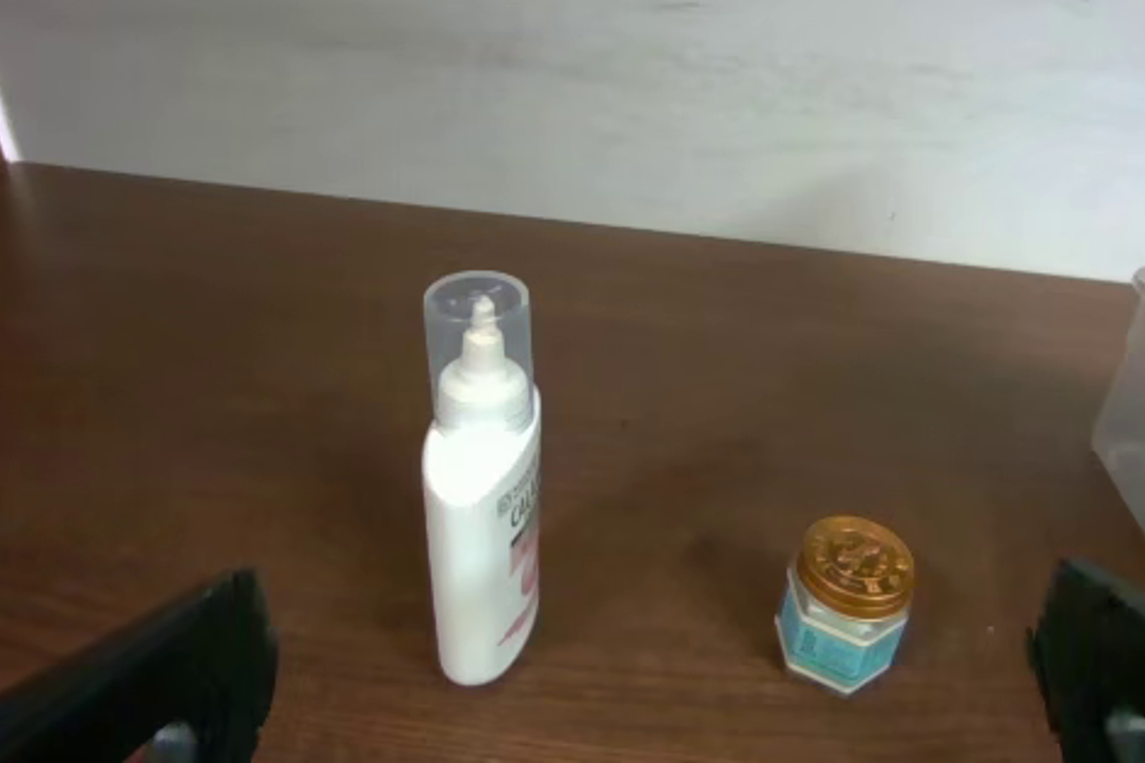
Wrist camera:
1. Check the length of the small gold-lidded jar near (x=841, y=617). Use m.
0.06 m.
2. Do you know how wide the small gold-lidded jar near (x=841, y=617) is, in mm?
41 mm.
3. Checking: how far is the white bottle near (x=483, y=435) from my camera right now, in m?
0.23 m.
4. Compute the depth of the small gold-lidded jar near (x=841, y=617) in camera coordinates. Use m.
0.26 m.
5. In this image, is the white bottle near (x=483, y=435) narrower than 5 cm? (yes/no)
Yes.
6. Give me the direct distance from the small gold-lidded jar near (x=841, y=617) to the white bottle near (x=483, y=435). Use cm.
13 cm.
